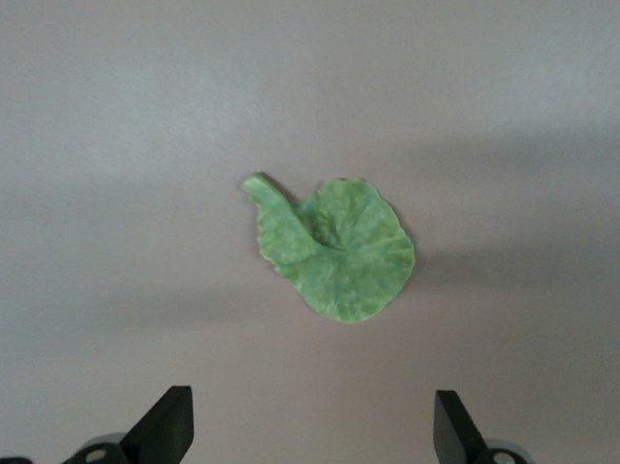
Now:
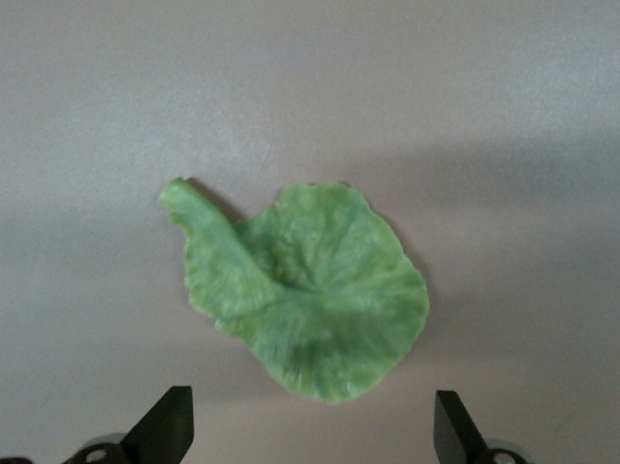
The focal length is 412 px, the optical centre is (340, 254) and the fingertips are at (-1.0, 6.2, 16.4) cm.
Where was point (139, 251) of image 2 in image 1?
[226, 219]
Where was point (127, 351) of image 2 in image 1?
[213, 285]
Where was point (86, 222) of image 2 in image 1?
[190, 200]
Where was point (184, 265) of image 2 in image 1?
[258, 229]
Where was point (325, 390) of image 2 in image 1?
[344, 315]
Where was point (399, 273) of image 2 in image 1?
[396, 239]
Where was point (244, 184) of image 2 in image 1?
[297, 177]
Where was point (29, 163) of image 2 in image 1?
[151, 157]
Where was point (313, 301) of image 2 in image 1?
[339, 256]
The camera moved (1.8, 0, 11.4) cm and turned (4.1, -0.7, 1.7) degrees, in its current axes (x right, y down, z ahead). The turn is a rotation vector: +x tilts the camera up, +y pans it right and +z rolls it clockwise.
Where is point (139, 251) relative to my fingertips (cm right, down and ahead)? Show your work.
In image 1: (226, 219)
Lens distortion: small
Corrected for the turn = (226, 219) rotated by (-4.1, 0.7, -1.7) degrees = (231, 252)
Disparity in x = 231 - 139 = 92 px
Pixels from centre = 231 - 340 = -109 px
Depth = (focal length * move right - pixels from centre * move ahead) / disparity = (412 * 1.8 - (-109) * 11.4) / 92 = (741.6 - (-1242.6)) / 92 = 1984.2 / 92 = 21.6 cm
Right of the camera = (x - centre x) * depth / focal length = (139 - 340) * 21.6 / 412 = -10.5 cm
Down from the camera = (y - centre y) * depth / focal length = (251 - 254) * 21.6 / 412 = -0.2 cm
From the fingertips = (right, down, depth) - fingertips = (-10.5, -0.2, 21.6) - (-1.0, 6.2, 16.4) = (-9.5, -6.4, 5.2) cm
Between the fingers? no
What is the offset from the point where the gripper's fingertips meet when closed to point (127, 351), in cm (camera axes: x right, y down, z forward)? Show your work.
In image 1: (213, 285)
Lens distortion: small
Corrected for the turn = (213, 285) rotated by (-4.1, 0.7, -1.7) degrees = (219, 318)
Disparity in x = 219 - 127 = 92 px
Pixels from centre = 219 - 340 = -121 px
Depth = (focal length * move right - pixels from centre * move ahead) / disparity = (412 * 1.8 - (-121) * 11.4) / 92 = (741.6 - (-1379.4)) / 92 = 2121 / 92 = 23.1 cm
Right of the camera = (x - centre x) * depth / focal length = (127 - 340) * 23.1 / 412 = -11.9 cm
Down from the camera = (y - centre y) * depth / focal length = (351 - 254) * 23.1 / 412 = 5.4 cm
From the fingertips = (right, down, depth) - fingertips = (-11.9, 5.4, 23.1) - (-1.0, 6.2, 16.4) = (-10.9, -0.8, 6.7) cm
Between the fingers? no
